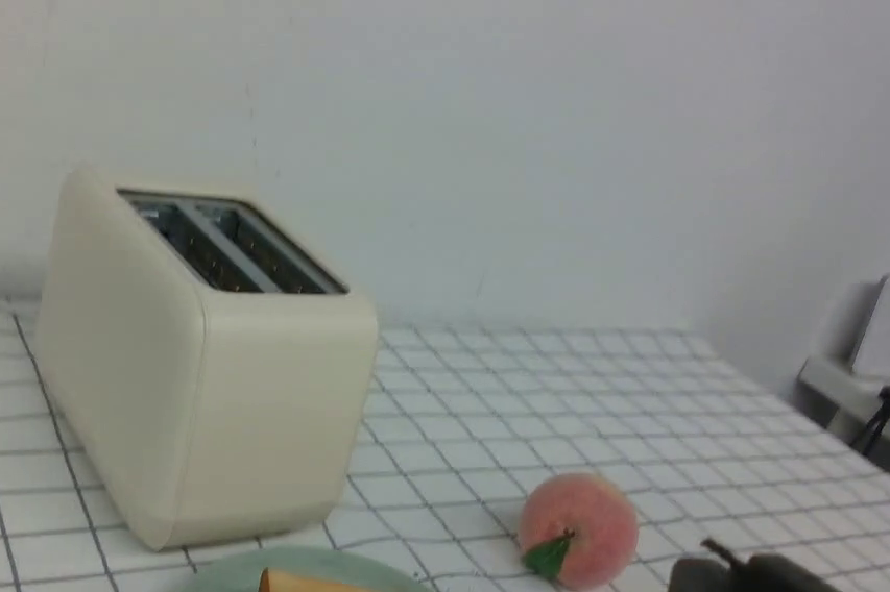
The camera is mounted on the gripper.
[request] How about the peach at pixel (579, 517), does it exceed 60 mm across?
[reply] Yes
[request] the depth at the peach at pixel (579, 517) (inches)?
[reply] Approximately 23.6 in
